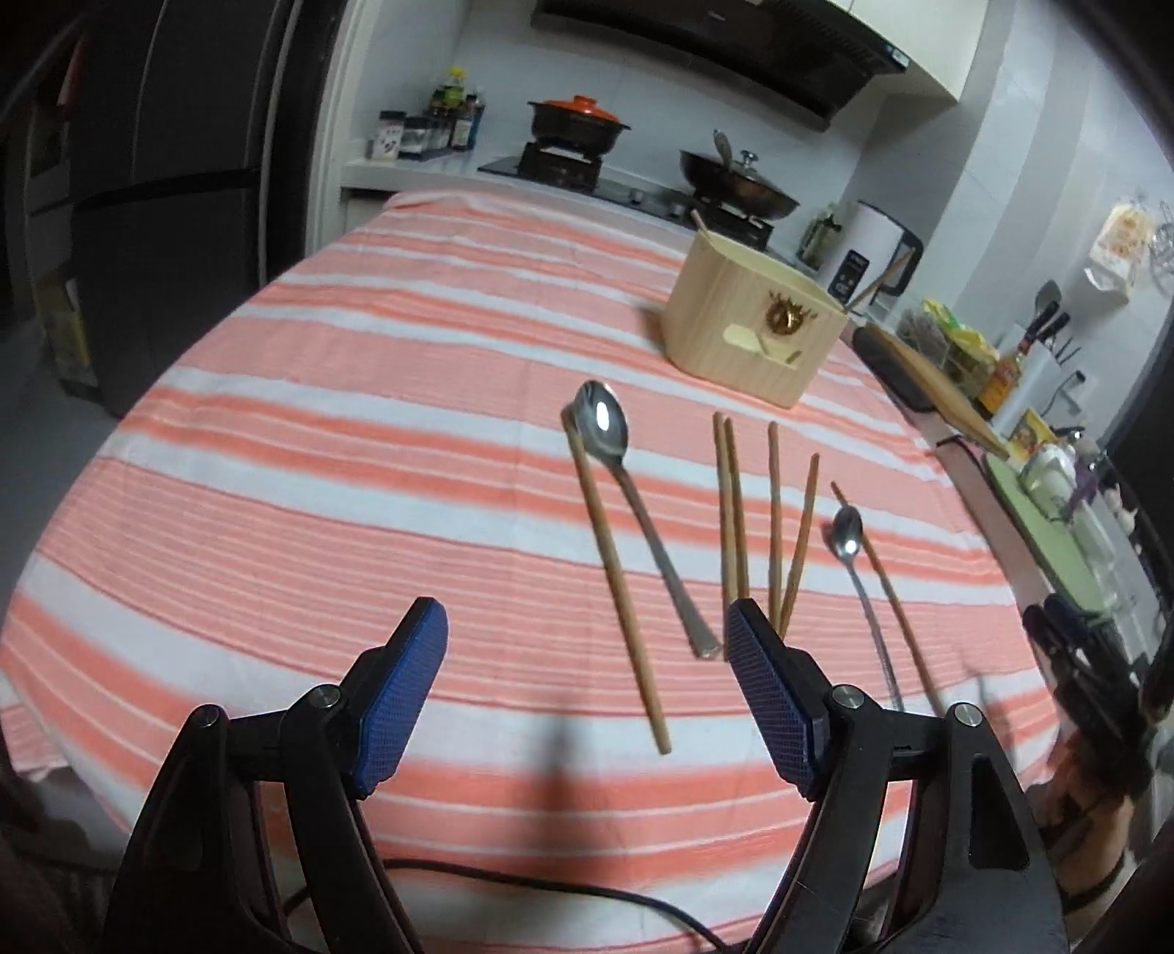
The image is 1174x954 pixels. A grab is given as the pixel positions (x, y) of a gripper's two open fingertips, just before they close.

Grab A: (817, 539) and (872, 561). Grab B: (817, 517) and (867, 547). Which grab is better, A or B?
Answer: B

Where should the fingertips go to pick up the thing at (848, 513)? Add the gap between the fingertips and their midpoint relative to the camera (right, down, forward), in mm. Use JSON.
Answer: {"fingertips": [[820, 528], [864, 542]], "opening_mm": 52, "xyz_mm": [204, 40, 313]}

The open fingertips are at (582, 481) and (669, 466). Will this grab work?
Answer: No

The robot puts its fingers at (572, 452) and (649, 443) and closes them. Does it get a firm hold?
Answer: No

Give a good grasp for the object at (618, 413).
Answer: [[562, 429], [632, 424]]

